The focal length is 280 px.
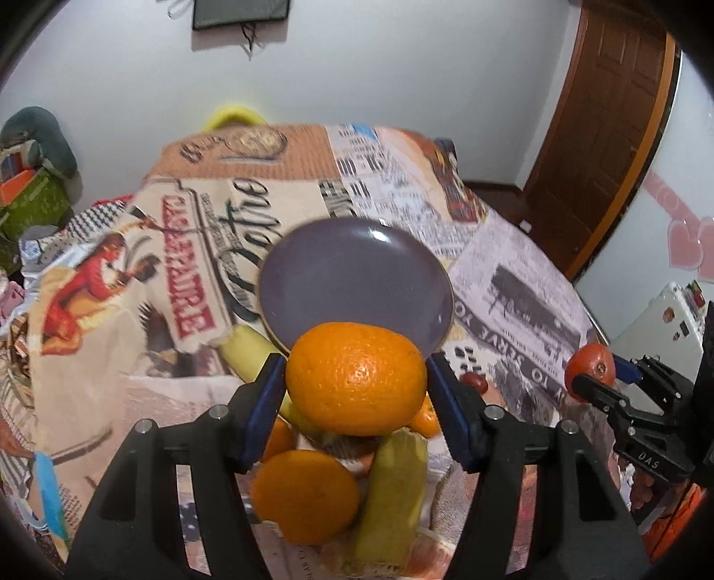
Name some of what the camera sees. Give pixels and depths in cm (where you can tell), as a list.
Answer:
- wooden door (616, 125)
- tomato (590, 367)
- purple plate (353, 286): 27.5 cm

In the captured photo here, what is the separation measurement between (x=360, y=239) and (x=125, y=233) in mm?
297

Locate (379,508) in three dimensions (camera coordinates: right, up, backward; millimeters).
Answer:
(12, -123, -116)

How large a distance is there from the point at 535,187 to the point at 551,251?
579mm

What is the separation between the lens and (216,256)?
27.0 cm

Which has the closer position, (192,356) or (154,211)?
(192,356)

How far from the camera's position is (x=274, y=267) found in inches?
10.03

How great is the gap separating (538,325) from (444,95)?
144.9cm

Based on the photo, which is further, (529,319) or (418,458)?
(529,319)

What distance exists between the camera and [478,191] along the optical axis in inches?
71.30

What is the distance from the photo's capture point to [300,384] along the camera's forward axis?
100 mm

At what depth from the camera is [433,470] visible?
168mm

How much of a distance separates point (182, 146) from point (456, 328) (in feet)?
1.78

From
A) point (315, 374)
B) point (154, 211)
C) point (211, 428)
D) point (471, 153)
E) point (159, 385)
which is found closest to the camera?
point (211, 428)

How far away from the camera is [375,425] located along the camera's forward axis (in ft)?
0.31

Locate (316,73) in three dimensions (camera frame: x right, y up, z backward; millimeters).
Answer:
(-186, 952, -941)

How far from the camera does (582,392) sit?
142 millimetres

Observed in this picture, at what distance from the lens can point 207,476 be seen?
0.146 feet
